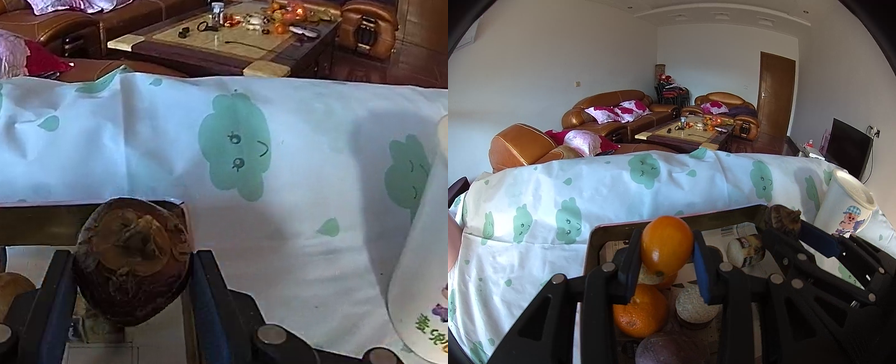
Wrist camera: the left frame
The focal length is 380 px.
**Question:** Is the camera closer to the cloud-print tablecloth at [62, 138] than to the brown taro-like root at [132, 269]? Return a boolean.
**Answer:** False

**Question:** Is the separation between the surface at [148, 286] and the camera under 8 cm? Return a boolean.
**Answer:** False

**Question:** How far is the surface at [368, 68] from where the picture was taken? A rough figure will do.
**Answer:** 287 cm.

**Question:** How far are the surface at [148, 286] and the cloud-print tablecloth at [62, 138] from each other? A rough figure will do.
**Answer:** 14 cm.

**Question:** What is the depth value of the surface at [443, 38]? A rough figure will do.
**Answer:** 349 cm.

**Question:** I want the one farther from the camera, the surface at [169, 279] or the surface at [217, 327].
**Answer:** The surface at [169, 279].

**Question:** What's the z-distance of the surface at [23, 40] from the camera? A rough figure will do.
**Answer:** 124 cm.

